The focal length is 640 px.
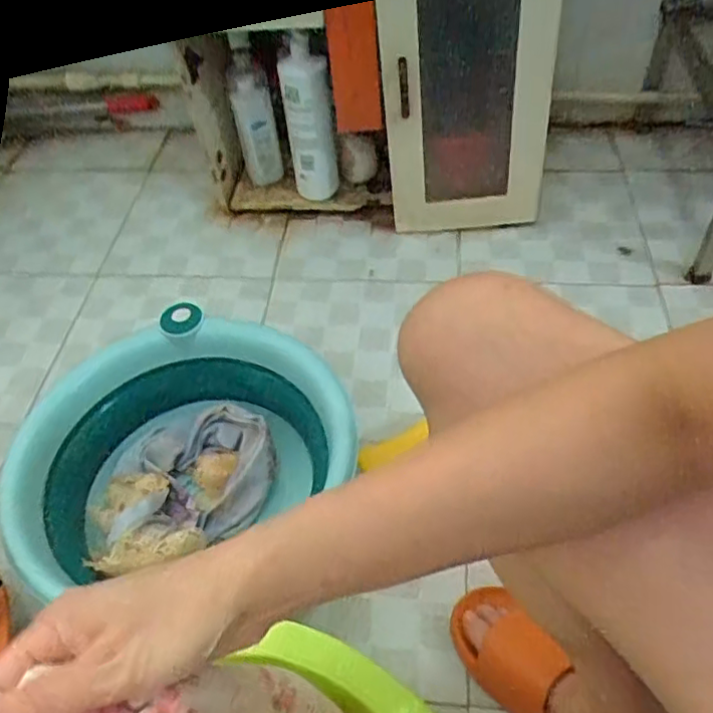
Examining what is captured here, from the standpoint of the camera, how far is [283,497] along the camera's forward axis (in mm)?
750

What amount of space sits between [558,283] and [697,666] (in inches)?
27.27

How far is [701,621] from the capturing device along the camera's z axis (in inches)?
13.57

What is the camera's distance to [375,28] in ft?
2.660

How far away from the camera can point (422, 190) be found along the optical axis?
97.9 centimetres

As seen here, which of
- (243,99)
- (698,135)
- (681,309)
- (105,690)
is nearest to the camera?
(105,690)

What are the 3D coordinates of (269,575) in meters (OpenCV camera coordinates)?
(-0.039, 0.098, 0.285)

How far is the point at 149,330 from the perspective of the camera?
76.0 cm

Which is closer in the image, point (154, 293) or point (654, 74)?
point (154, 293)

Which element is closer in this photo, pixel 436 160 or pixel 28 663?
pixel 28 663

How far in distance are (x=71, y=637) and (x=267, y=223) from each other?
885 mm

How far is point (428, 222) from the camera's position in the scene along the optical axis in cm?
103.4

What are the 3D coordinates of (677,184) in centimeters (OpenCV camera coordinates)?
(56.5, -30.3, 112.6)

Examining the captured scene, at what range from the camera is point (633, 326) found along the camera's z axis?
3.075 ft

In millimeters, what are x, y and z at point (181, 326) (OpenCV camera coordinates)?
(-214, -36, 779)

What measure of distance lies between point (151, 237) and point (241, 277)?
167 millimetres

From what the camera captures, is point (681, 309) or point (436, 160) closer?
point (681, 309)

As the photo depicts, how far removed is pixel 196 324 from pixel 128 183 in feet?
1.732

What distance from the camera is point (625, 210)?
1.069 meters

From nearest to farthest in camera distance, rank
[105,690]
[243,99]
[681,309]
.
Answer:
[105,690] → [681,309] → [243,99]

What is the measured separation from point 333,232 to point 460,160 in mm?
241

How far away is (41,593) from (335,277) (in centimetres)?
61.7

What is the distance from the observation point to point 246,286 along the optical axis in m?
1.022
